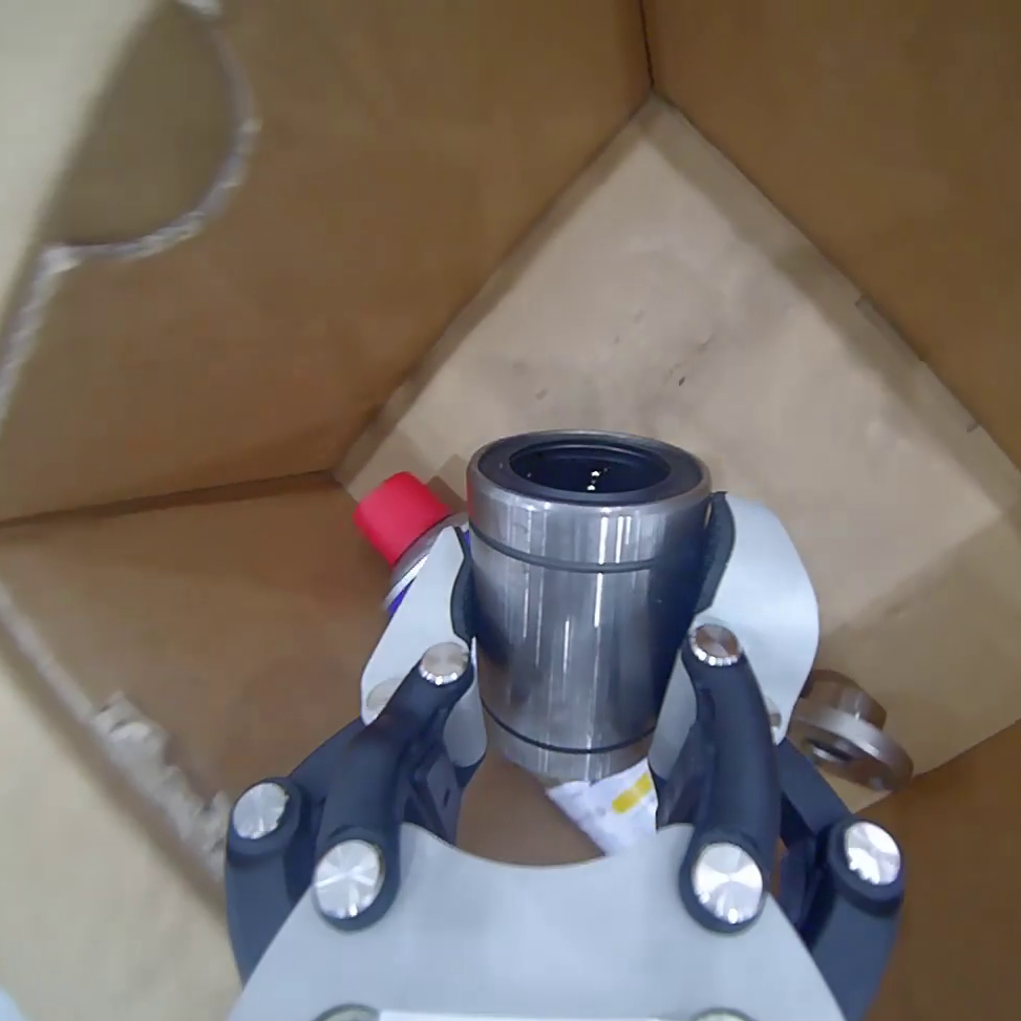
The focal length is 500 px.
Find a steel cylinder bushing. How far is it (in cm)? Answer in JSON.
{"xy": [579, 587], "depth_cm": 9.3}
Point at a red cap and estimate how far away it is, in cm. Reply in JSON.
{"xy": [399, 518], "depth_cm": 19.6}
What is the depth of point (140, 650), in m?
0.131
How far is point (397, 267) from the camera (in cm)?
16.3
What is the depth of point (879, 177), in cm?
12.3
